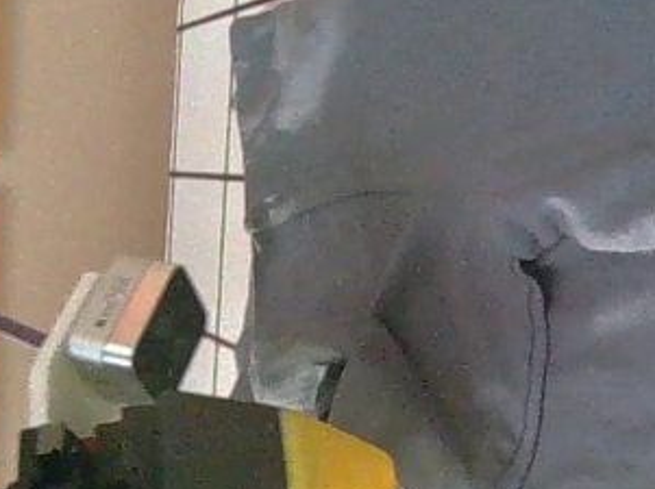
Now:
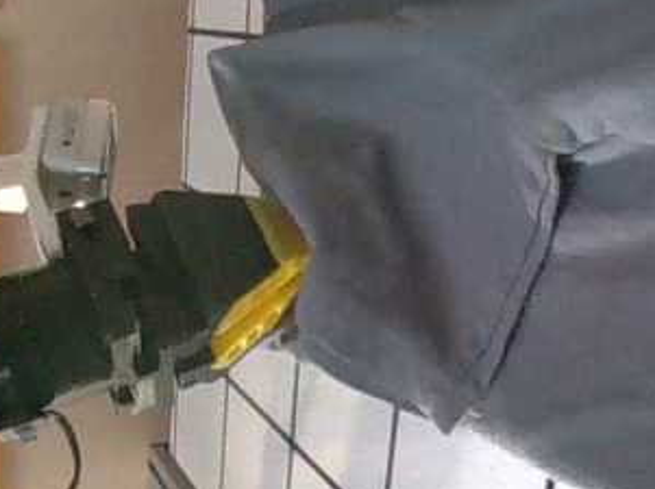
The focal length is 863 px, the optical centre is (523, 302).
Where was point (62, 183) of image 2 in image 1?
moved
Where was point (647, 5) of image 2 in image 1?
[577, 140]
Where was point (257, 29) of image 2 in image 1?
[237, 170]
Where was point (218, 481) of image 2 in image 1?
out of view
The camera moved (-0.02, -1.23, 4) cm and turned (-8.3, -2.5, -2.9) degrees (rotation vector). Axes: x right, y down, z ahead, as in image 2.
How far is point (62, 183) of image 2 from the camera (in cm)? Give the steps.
Match in image 1: it moved, so can't triangulate
Estimated depth ≈ 33.8 cm
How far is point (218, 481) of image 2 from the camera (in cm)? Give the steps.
Match in image 1: out of view, so can't triangulate
Estimated depth ≈ 54.0 cm
